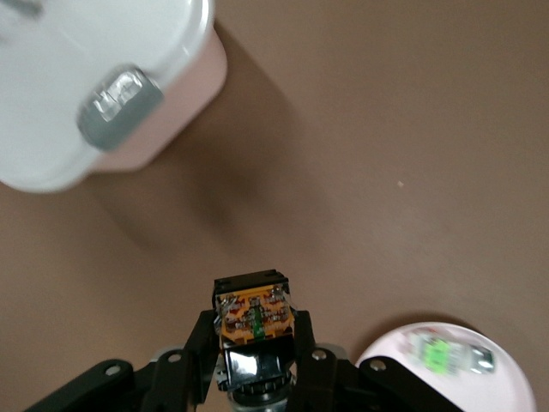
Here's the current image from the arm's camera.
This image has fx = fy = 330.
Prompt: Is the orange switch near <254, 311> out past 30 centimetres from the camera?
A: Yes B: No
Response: B: No

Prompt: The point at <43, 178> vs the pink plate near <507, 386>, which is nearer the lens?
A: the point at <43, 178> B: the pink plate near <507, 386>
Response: A: the point at <43, 178>

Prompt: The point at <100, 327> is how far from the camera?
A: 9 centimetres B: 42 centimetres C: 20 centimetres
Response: B: 42 centimetres

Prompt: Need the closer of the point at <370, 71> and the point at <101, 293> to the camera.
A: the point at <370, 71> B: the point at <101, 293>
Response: A: the point at <370, 71>

